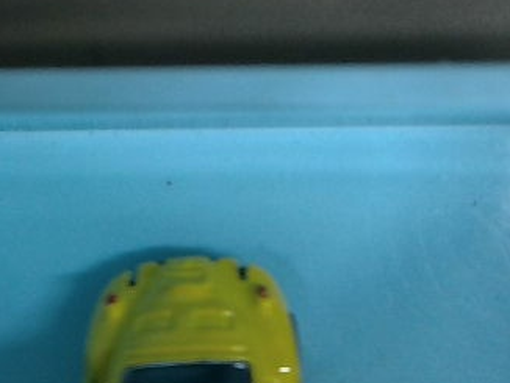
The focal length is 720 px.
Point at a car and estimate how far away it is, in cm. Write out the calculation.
Position in the image: (190, 349)
Endpoints: (85, 368), (299, 368)
Apparent span = 299 - 85 = 214 px
Real span: about 4.5 cm
Distance from the camera = focal length * real span / apparent span = 720 * 4.5 / 214 = 15.1 cm
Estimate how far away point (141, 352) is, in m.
0.15
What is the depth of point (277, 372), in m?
0.14
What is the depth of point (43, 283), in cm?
17.8
